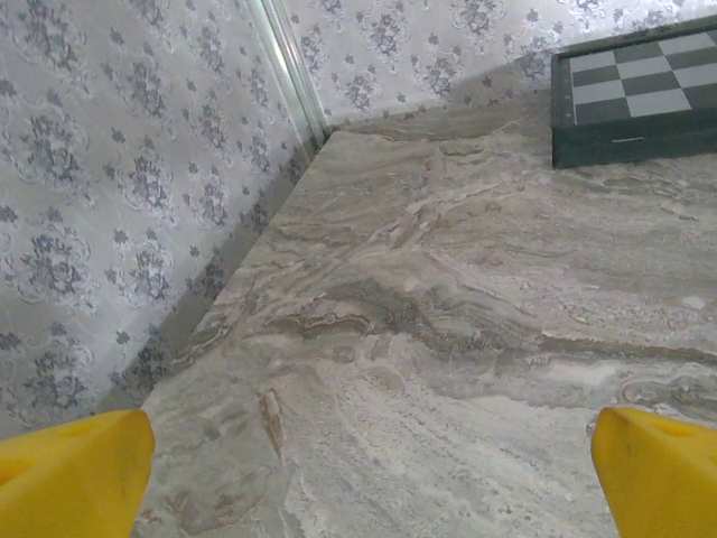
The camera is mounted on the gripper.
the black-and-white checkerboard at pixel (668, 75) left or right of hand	right
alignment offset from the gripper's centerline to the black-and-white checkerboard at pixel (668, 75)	right by 26.1 cm, up by 6.1 cm
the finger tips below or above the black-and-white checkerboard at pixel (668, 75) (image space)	below
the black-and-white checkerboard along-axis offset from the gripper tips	35.1 cm
